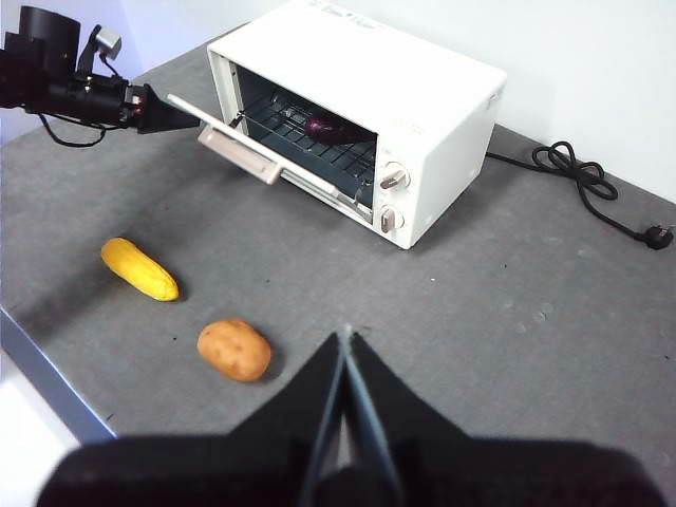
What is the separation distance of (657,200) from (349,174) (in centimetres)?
51.0

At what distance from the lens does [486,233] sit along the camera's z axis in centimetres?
72.6

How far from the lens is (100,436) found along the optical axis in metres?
0.535

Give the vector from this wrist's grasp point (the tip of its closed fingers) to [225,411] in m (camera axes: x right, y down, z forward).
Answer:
(-0.140, 0.159, 0.419)

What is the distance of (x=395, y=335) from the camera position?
0.618m

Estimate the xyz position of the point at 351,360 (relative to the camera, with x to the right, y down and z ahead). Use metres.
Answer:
(0.001, 0.025, 0.110)

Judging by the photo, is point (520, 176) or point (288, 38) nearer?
point (288, 38)

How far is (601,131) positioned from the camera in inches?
30.58

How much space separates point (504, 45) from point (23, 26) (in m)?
0.674

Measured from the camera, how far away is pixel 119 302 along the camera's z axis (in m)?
0.640

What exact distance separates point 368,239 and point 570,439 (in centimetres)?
36.5

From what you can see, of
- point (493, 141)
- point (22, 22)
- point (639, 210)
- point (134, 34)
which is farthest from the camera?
point (134, 34)

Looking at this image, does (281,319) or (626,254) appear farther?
(626,254)

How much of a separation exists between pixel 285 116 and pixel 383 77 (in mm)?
223

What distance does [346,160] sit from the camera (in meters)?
0.708

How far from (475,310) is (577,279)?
16.0 centimetres

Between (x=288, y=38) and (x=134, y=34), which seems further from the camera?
(x=134, y=34)

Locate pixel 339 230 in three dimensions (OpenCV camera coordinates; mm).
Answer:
(-11, -32, 725)

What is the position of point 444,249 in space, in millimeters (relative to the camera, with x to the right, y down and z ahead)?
(145, -3, 705)

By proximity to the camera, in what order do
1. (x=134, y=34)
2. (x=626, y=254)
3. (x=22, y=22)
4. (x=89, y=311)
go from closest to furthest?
(x=22, y=22) → (x=89, y=311) → (x=626, y=254) → (x=134, y=34)

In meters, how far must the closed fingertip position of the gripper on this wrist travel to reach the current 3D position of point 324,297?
0.520

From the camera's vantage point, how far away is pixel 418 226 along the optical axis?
0.651 meters

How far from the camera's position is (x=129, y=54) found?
1.565m

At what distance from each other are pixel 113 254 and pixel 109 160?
0.796 feet

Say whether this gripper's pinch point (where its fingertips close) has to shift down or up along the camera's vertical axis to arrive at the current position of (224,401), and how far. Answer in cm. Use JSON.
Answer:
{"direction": "down", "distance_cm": 15.0}

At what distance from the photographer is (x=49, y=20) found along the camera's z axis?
51.9cm

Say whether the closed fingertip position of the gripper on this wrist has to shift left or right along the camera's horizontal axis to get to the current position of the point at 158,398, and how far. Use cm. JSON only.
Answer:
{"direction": "left", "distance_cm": 22.0}
